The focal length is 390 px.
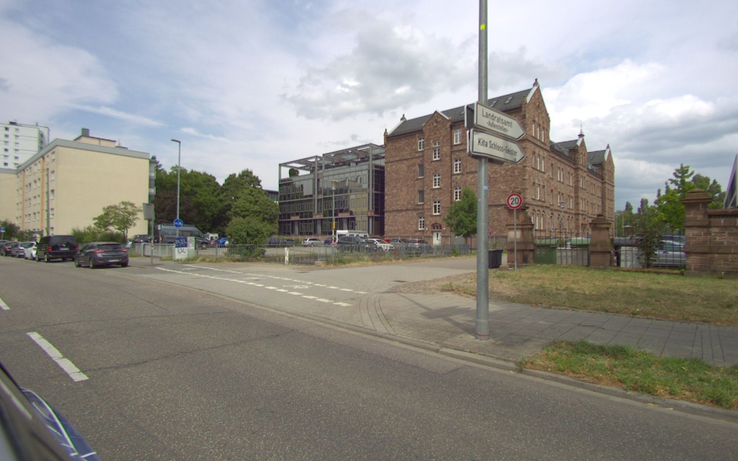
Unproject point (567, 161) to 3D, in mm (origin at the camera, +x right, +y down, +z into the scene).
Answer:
(32315, -10909, 63373)

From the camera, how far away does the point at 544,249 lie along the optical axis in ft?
60.6

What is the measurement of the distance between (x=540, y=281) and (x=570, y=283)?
100 cm

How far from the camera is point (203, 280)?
1404 centimetres

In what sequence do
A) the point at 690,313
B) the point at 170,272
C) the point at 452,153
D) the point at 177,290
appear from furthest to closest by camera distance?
the point at 452,153
the point at 170,272
the point at 177,290
the point at 690,313

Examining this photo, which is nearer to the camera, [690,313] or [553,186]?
[690,313]

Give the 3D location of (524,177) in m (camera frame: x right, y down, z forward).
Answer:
(18.98, -6.32, 47.31)

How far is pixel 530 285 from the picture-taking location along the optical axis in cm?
1149

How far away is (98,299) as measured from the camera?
9.29 meters

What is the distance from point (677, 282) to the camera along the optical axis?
36.2 feet

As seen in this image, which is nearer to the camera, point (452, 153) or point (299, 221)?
point (452, 153)

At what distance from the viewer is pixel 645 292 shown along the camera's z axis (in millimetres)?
9379

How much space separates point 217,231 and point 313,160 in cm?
2484

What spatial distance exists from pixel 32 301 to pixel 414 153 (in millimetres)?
53209

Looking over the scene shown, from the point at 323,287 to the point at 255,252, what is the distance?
1537cm

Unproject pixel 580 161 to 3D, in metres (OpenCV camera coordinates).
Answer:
(36.72, -11.54, 67.47)

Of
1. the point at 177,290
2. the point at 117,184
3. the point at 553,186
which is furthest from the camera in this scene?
the point at 117,184

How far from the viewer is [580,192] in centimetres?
6639

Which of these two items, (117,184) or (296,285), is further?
(117,184)

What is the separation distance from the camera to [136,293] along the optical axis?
1024cm

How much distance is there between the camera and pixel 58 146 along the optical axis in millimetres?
55793

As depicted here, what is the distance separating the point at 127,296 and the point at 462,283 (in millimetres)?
9739

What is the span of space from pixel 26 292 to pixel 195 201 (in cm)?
6387
